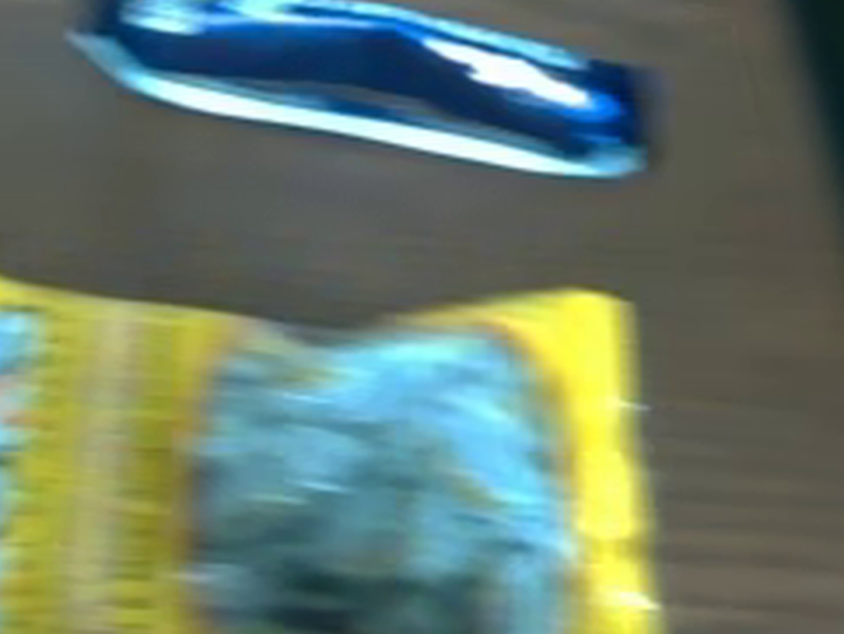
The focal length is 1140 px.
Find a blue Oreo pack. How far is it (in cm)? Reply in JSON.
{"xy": [236, 47], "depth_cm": 28.7}
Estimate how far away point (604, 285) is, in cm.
28.9
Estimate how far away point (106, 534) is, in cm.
20.4
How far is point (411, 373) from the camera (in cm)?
22.4
